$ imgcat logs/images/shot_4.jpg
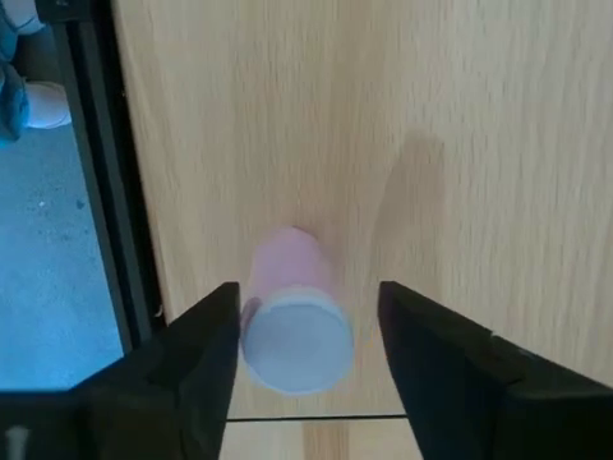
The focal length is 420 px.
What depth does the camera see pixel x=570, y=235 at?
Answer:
Around 5.9 in.
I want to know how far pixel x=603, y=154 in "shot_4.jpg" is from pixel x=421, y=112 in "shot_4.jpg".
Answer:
Around 2.4 in.
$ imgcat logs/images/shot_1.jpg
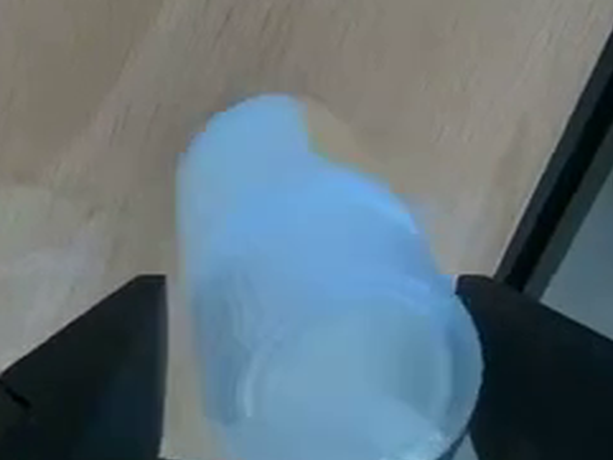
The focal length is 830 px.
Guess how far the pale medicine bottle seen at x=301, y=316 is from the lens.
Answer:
Around 3.7 in.
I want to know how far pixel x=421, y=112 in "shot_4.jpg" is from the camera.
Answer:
Around 5.4 in.
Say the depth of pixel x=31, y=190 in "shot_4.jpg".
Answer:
Around 41.9 in.
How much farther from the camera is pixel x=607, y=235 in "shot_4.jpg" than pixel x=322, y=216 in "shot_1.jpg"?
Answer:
1.6 in.
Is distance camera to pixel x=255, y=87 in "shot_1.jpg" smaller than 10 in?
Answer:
Yes.
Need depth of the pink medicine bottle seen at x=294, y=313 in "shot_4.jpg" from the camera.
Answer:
Around 3.7 in.
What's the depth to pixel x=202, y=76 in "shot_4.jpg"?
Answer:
Around 5.3 in.
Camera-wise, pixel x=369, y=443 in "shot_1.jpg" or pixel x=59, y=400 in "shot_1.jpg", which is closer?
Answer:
Pixel x=59, y=400 in "shot_1.jpg".
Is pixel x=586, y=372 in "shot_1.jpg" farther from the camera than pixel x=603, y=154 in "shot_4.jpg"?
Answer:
No.
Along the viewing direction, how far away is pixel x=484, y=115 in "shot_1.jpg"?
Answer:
Around 6.1 in.
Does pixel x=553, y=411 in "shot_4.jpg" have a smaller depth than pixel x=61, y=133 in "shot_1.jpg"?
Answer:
Yes.
